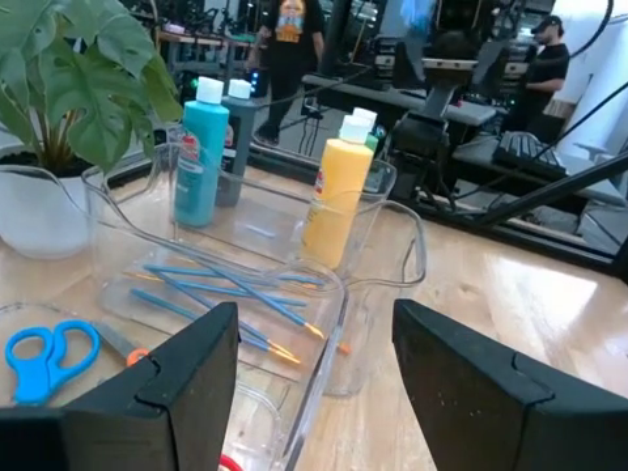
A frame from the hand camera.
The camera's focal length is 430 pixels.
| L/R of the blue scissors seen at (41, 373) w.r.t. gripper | left |
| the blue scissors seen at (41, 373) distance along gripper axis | 5 in |
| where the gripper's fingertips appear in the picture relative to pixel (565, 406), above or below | above |
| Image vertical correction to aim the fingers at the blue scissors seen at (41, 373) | down |
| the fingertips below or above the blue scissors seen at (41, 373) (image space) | above |
